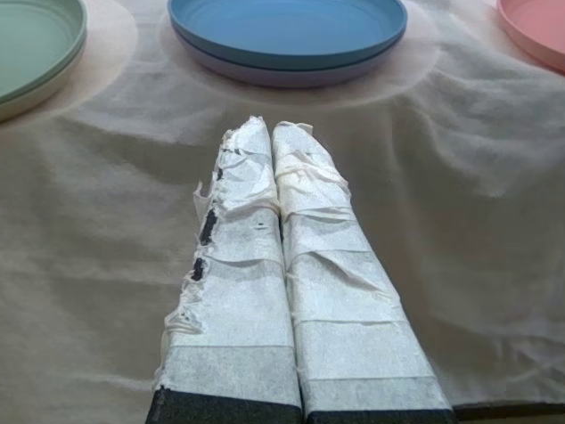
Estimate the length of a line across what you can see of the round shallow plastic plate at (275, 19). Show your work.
Real size ≈ 19.3 cm
Edge pixels: (171, 19), (406, 19)
Size in the image = 406 − 171 = 235 px
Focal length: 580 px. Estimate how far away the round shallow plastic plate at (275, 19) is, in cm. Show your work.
Depth = focal length × real size ÷ size in the image = 580 × 19.3 ÷ 235 = 47.6 cm
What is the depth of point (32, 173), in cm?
40.3
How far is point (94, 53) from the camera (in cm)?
47.5
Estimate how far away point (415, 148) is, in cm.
43.2
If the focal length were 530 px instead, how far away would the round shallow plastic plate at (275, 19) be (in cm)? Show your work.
Depth = focal length × real size ÷ size in the image = 530 × 19.3 ÷ 235 = 43.5 cm
